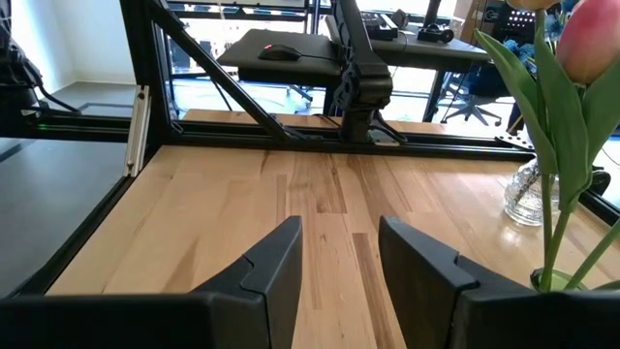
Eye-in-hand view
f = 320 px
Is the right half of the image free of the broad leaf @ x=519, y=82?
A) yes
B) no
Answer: B
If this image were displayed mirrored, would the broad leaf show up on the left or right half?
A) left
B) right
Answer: A
